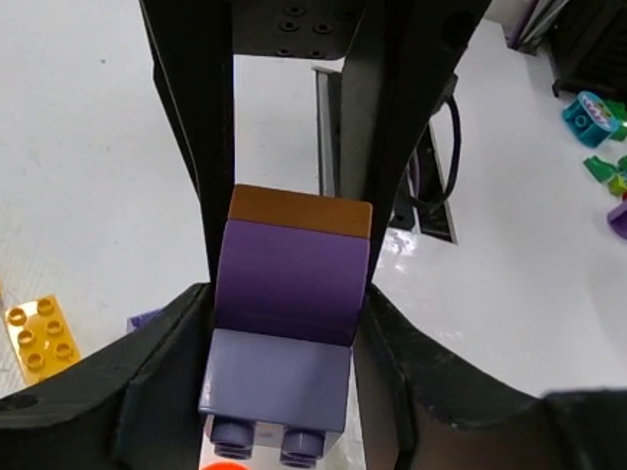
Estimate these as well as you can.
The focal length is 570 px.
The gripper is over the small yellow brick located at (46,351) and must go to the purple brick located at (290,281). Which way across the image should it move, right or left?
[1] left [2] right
2
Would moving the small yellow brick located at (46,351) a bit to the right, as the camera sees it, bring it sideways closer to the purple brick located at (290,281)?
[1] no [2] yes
2
